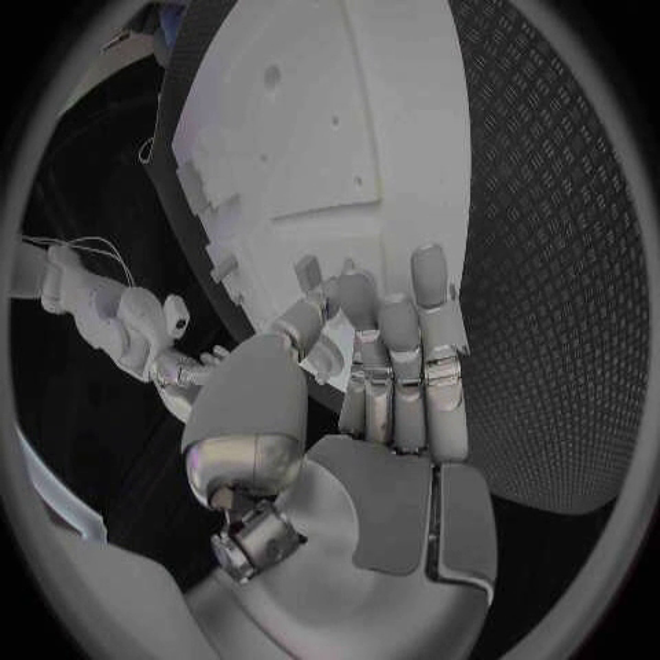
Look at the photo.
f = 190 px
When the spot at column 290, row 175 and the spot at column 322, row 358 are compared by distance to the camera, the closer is the spot at column 290, row 175.
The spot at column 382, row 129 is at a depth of 75 mm.
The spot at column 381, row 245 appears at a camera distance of 110 mm.
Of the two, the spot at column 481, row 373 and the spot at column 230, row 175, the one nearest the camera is the spot at column 481, row 373.
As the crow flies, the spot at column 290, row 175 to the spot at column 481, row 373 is 200 mm.
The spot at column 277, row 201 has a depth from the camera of 138 mm.
